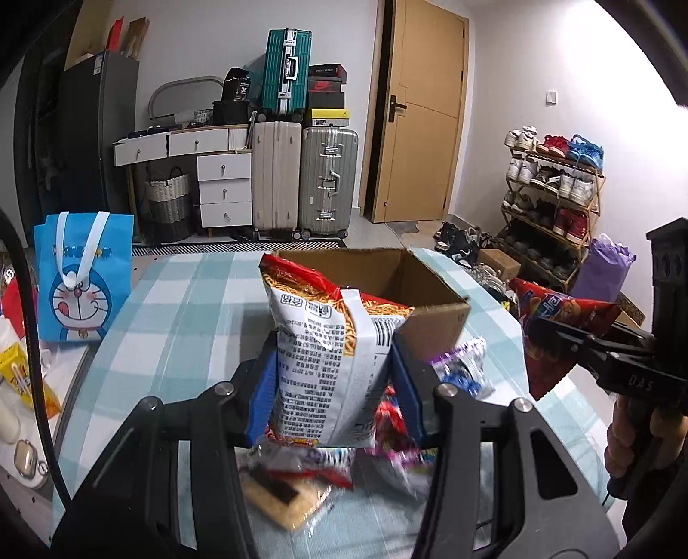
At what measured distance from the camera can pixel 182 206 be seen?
1886 mm

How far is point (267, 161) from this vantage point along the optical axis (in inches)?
71.47

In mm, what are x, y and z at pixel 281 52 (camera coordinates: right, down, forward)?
(-407, -1614, 1423)

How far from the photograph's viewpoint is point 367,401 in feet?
0.337

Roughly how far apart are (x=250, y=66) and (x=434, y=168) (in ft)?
7.029

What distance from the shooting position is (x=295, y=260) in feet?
1.428

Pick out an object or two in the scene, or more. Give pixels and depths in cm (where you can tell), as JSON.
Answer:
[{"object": "blue tote", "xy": [81, 280]}, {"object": "counter", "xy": [180, 310], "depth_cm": 44.9}, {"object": "noodle bag", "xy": [331, 357], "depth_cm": 9.9}]

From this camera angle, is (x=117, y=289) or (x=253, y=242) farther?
(x=253, y=242)

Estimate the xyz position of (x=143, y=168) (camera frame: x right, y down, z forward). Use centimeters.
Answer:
(-170.5, -91.0, 174.8)

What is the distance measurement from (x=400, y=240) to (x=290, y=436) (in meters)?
2.396

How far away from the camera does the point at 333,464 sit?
0.197 metres

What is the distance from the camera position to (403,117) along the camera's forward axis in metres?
2.238

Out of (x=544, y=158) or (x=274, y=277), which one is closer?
(x=274, y=277)

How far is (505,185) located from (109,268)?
2.827m

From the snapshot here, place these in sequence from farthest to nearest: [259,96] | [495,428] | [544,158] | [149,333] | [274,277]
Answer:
[259,96] → [544,158] → [149,333] → [274,277] → [495,428]

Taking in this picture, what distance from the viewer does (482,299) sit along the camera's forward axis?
0.579 meters

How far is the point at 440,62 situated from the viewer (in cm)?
198.2
